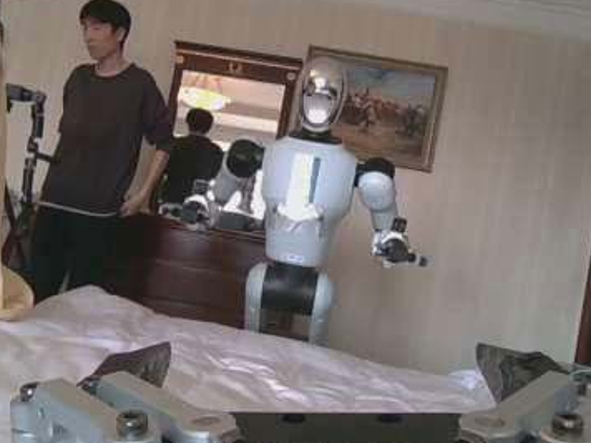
does the spot at (349, 337) sit further than 700 centimetres away from the lens
(Y/N)
N.

the spot at (92, 350) vs the spot at (291, 306), which is further away
The spot at (291, 306).

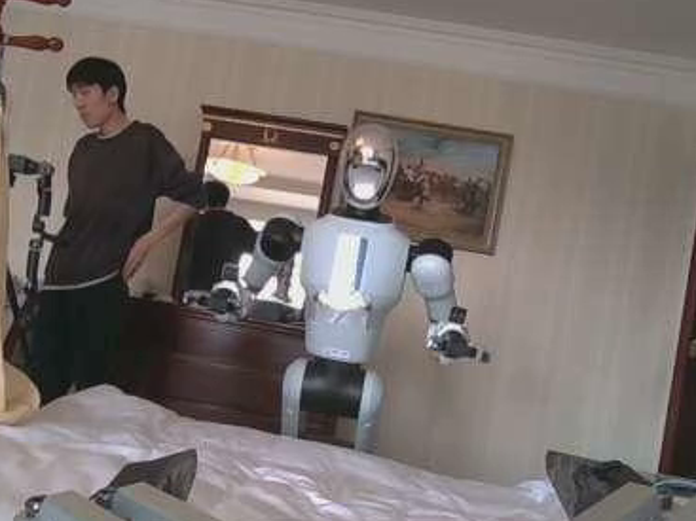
does the spot at (139, 351) sit further than 800 centimetres away from the lens
(Y/N)
N.

